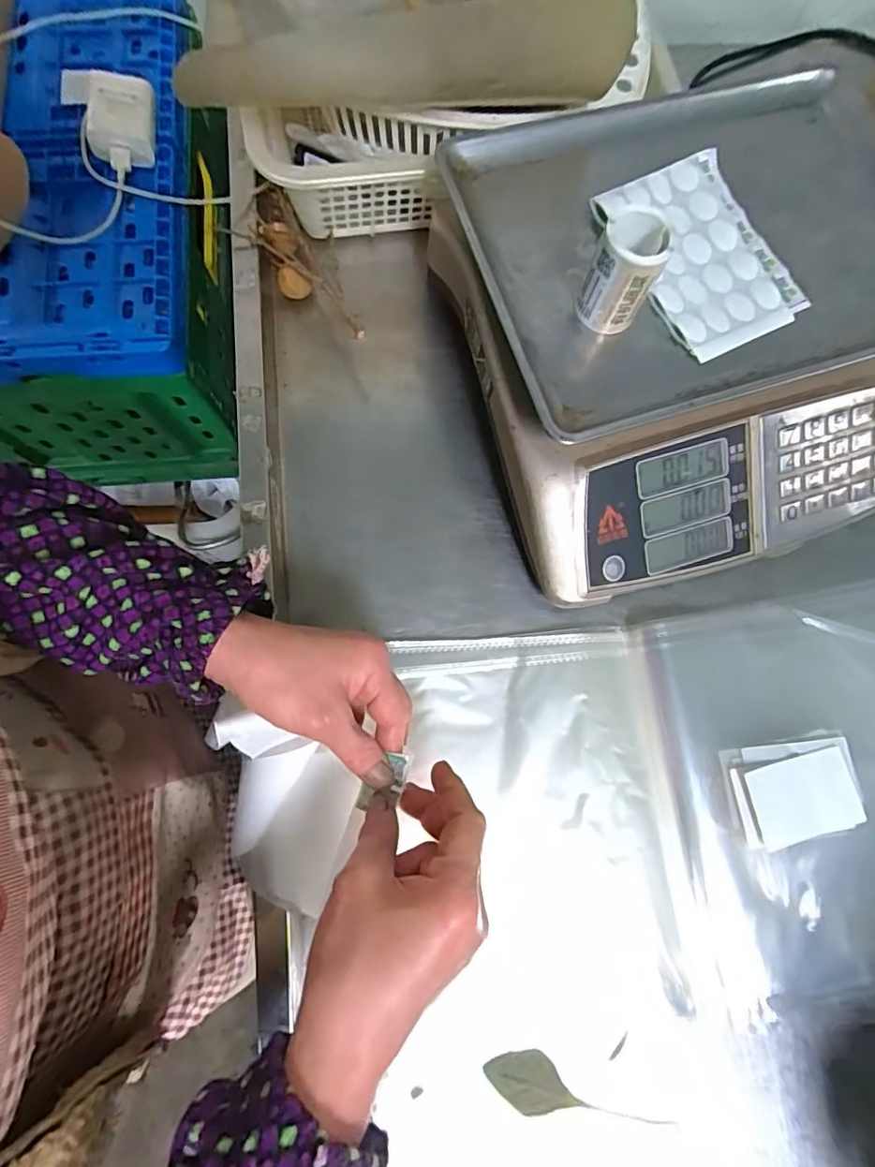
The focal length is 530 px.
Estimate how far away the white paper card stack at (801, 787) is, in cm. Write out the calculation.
Edge pixels: (731, 806), (856, 775)
True size ≈ 9.6 cm
Size in pixels = √((856 − 731)² + (806 − 775)²) = 129 px
Distance = focal length × true size ÷ size in pixels = 530 × 9.6 ÷ 129 = 39.4 cm
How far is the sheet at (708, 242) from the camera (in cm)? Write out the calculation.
Edge pixels: (582, 323), (763, 238)
True size ≈ 14.5 cm
Size in pixels = √((763 − 582)² + (323 − 238)²) = 200 px
Distance = focal length × true size ÷ size in pixels = 530 × 14.5 ÷ 200 = 38.4 cm
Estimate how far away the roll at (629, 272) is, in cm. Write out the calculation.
Edge pixels: (648, 206), (601, 336)
True size ≈ 9.0 cm
Size in pixels = √((648 − 601)² + (336 − 206)²) = 138 px
Distance = focal length × true size ÷ size in pixels = 530 × 9.0 ÷ 138 = 34.6 cm
